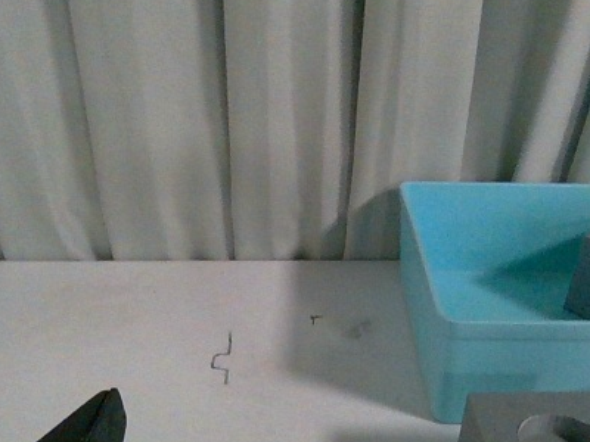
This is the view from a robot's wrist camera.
1. Camera distance of point x=278, y=265? Roughly is fine. Don't use digits.
Sixty-four centimetres
2. Between point x=306, y=237 and point x=233, y=3, how far is it? Roughly is fine. Don't use digits.
Twenty-five centimetres
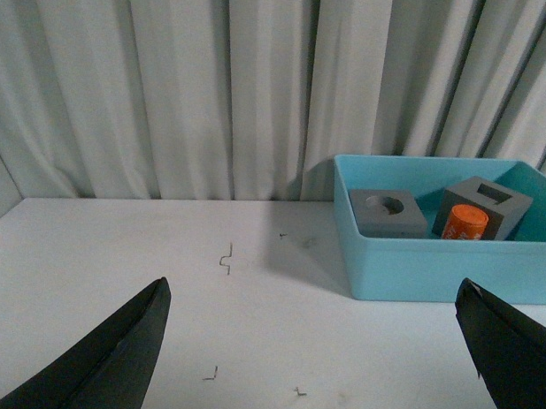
3. Camera distance of point x=105, y=251? Roughly is fine. Don't use digits.
Fifty-two centimetres
4. Between point x=383, y=333 and point x=226, y=150, how far is it? Roughly is fine. Don't use digits.
Thirty-seven centimetres
